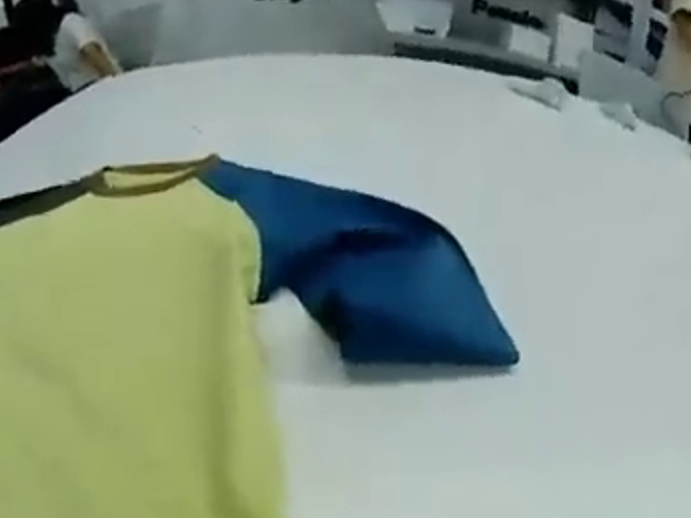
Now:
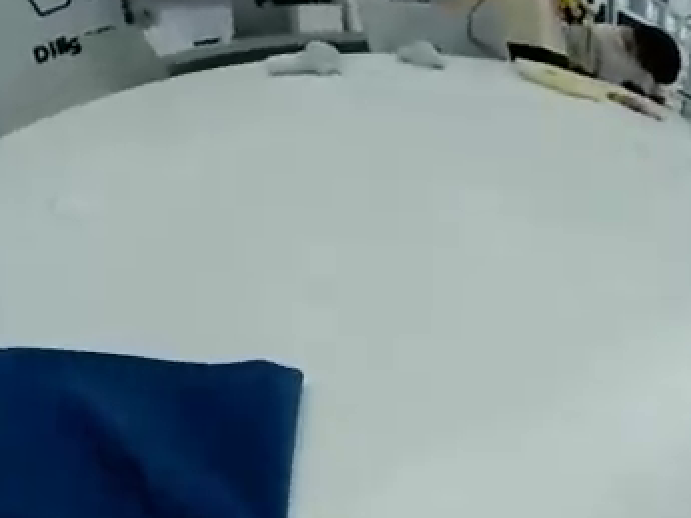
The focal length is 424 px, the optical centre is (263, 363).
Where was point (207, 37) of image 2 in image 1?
[424, 26]
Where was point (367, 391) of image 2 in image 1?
[608, 293]
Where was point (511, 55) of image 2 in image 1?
[690, 137]
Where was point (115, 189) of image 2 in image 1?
[428, 136]
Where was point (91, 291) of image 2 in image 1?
[446, 192]
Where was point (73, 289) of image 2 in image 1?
[430, 186]
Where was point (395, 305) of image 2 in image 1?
[617, 265]
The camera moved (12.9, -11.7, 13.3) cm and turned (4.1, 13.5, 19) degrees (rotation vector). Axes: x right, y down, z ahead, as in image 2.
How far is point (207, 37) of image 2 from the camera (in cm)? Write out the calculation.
Same point in image 1: (424, 26)
Lens distortion: too large to triangulate
Depth by eye ≈ 157.7 cm
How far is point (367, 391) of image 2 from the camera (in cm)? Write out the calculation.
Same point in image 1: (608, 293)
Lens distortion: too large to triangulate
Depth by eye ≈ 16.3 cm
